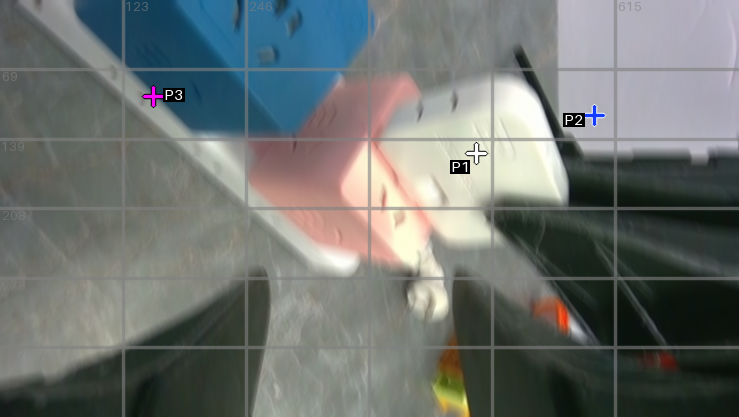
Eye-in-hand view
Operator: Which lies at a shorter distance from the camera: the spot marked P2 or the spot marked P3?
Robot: the spot marked P3
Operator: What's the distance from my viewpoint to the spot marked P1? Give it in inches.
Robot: around 6.0 inches
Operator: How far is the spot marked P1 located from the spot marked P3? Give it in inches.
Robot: around 4.6 inches
